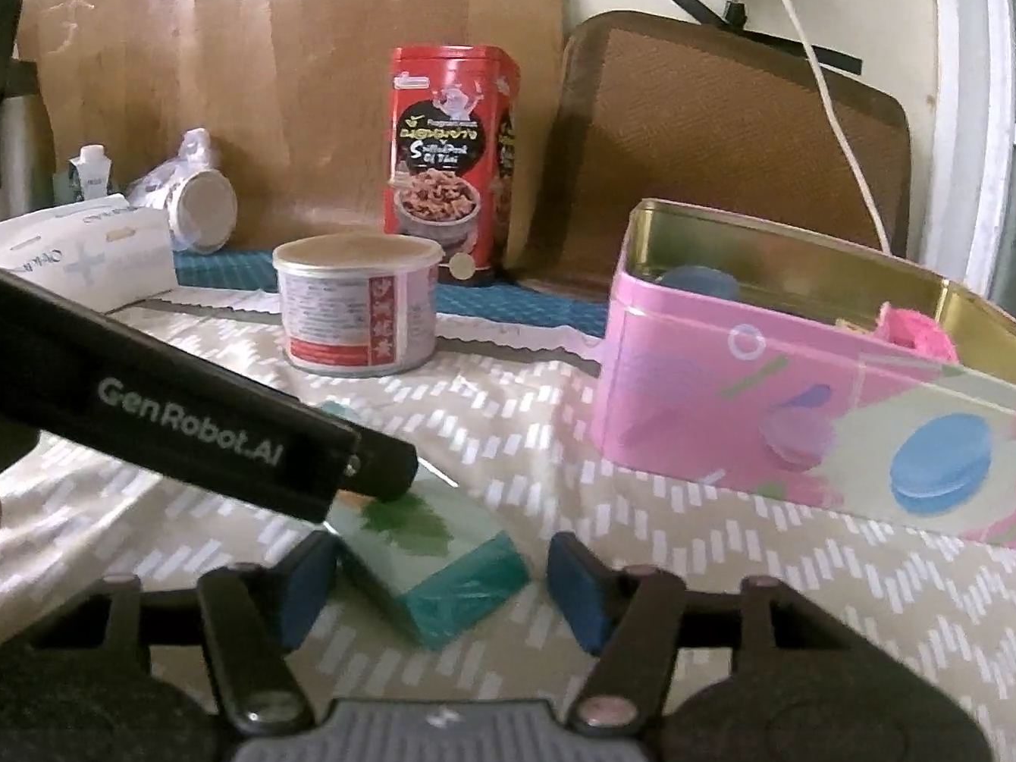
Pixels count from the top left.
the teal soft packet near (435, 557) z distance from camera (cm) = 12.7
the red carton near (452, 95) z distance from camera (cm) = 37.2
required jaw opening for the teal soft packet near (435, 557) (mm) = 36
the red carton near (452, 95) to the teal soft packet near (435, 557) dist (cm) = 36.4
